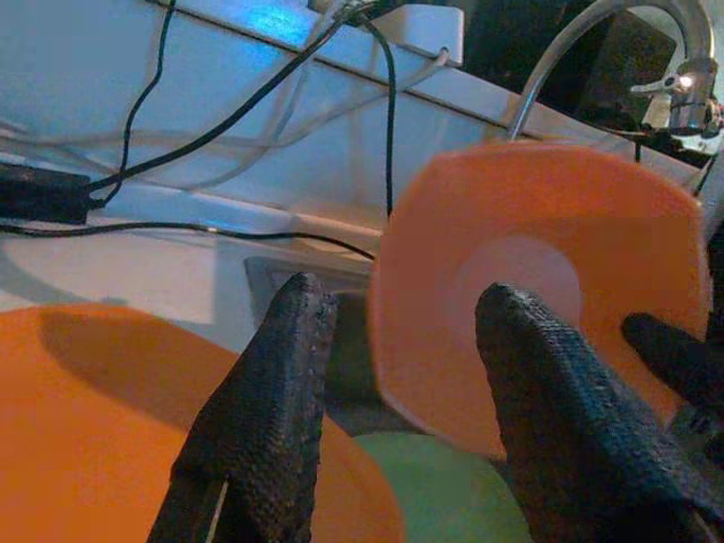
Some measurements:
**Question:** Is the camera more than 27 cm away from the curved tap at (557, 50)? True or false?
**Answer:** true

**Question:** In this photo, does point (260, 267) lie less than 35 cm from the point the shot was taken from? True or false?
**Answer:** false

**Question:** Compute the norm of the vector from point (534, 166) to the curved tap at (557, 50). [cm]
**Answer:** 25.9 cm

**Question:** Is the distance from the camera to point (31, 121) greater than the distance to point (358, 136)? True or false?
**Answer:** false

**Question:** Which is further off, point (129, 41) or point (440, 284)?
**Answer:** point (129, 41)

**Question:** Depth of point (534, 166) from the viewer (cm)?
**Answer:** 30.2 cm

